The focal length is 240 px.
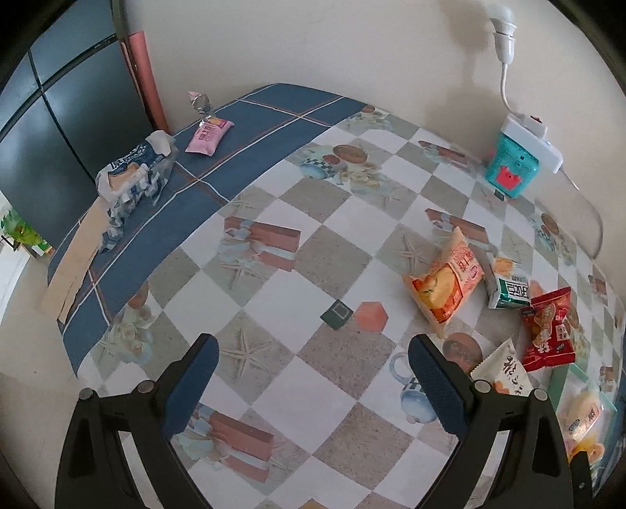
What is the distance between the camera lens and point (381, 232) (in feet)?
0.84

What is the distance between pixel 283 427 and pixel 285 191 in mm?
257

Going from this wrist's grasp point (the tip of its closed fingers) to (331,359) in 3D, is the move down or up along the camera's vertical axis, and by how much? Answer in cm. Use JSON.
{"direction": "down", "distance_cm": 4.2}

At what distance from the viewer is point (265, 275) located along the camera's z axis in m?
0.23

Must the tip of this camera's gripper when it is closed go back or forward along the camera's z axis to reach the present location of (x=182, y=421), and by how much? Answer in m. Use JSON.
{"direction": "back", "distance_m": 0.066}

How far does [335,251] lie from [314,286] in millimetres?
45

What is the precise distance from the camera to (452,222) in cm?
26.5

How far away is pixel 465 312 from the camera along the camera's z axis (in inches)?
8.32

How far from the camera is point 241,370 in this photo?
0.19 metres

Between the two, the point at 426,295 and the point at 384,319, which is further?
the point at 384,319

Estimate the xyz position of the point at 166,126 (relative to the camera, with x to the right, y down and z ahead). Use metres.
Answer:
(-0.874, -0.860, 1.061)

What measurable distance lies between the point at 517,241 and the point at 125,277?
53.2 centimetres

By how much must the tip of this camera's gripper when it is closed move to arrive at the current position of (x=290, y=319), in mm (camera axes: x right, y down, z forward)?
(-20, 11, 83)

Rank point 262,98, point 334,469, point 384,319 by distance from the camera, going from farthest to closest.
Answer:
point 262,98, point 384,319, point 334,469

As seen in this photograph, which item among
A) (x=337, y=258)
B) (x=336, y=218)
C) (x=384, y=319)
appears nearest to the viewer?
(x=384, y=319)

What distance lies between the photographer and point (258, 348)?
20.1 centimetres

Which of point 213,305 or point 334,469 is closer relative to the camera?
point 334,469

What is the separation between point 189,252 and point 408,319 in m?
0.24

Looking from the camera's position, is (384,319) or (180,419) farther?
(384,319)

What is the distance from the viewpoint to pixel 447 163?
0.32m

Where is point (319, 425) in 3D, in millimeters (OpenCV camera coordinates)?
(6, 130, 169)

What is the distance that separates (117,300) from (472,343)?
400mm

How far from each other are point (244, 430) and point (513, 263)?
32.6 centimetres

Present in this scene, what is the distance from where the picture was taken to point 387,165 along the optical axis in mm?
313

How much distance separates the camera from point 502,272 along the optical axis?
20.2cm

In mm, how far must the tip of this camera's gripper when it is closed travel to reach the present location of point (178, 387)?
79

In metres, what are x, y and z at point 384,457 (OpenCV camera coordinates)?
(0.062, 0.160, 0.152)
